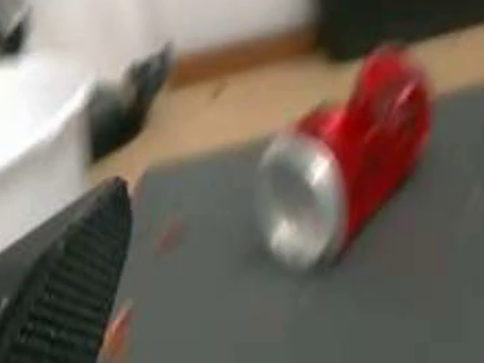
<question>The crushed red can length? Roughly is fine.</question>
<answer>0.13 m</answer>
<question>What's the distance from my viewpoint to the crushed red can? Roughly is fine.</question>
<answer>0.34 m</answer>
